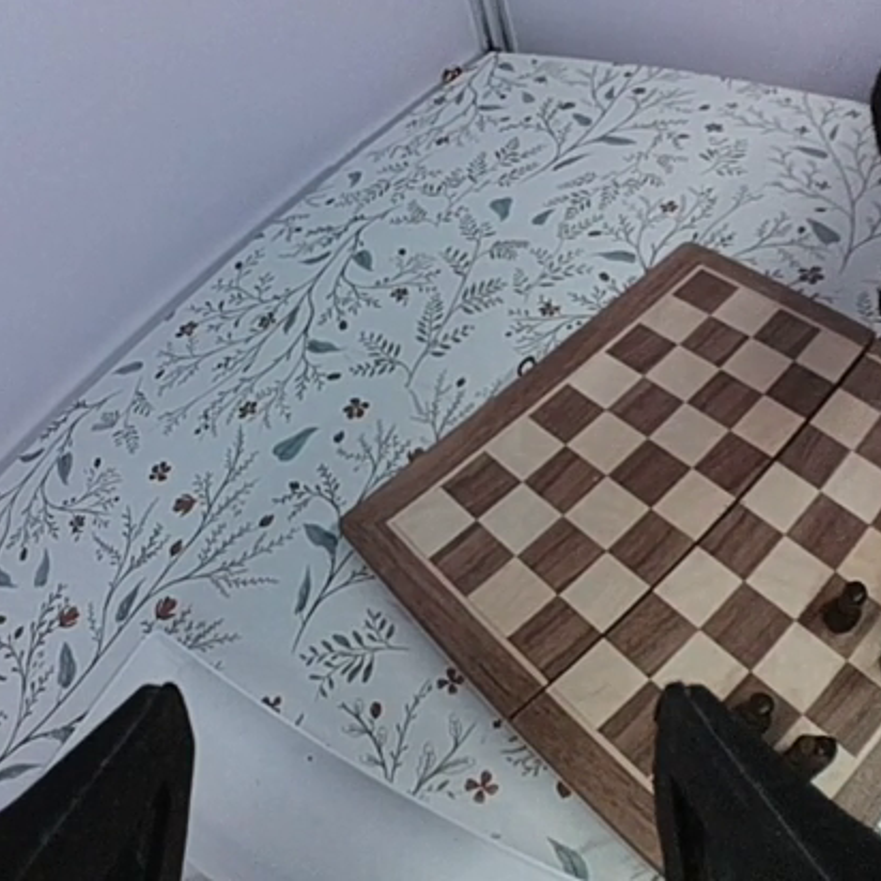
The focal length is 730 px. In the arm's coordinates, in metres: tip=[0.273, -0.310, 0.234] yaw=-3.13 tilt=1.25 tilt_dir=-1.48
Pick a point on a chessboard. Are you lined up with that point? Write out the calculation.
Chessboard: pixel (646, 518)
Going straight down, the gripper lands at: (555, 868)
Error right in the image ~ 0.059 m
Error up in the image ~ 0.150 m
Image right, in the arm's axes = (cos(yaw), sin(yaw)) = (cos(-3.13), sin(-3.13)) = (-1.000, -0.012)
Image up, in the arm's axes = (-sin(yaw), cos(yaw)) = (0.012, -1.000)
Move = error right * image right + error up * image up = 0.059 * (-1.000, -0.012) + 0.150 * (0.012, -1.000) = (-0.057, -0.151) m
Goal = tip + move = (0.273, -0.310) + (-0.057, -0.151) = (0.216, -0.461) m
Length of the move = sqrt((-0.057)**2 + (-0.151)**2) = 0.161 m
Lined up (within 0.02 m)? 0.161 >= 0.02, so no
